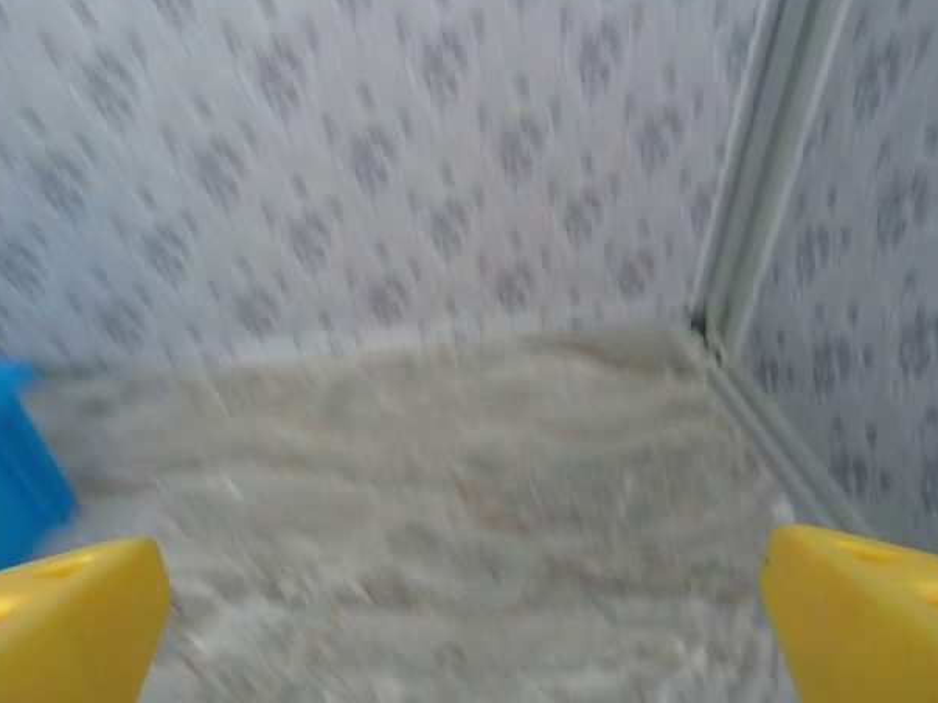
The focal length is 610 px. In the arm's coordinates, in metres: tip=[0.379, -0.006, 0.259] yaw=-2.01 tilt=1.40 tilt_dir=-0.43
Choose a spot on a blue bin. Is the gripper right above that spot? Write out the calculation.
Blue bin: at (14, 494)
Spot straight below the gripper: below the image
Offset right in the image: about -0.283 m
Offset up in the image: about 0.192 m
Image right, in the arm's axes = (cos(yaw), sin(yaw)) = (cos(-2.01), sin(-2.01)) = (-0.425, -0.905)
Image up, in the arm's axes = (-sin(yaw), cos(yaw)) = (0.905, -0.425)
Move = offset right * image right + offset up * image up = -0.283 * (-0.425, -0.905) + 0.192 * (0.905, -0.425) = (0.294, 0.175) m
New position = tip + move = (0.379, -0.006) + (0.294, 0.175) = (0.673, 0.169) m
Distance to move = sqrt(0.294^2 + 0.175^2) = 0.342 m
Lined up (within 0.02 m)? 0.342 >= 0.02, so no
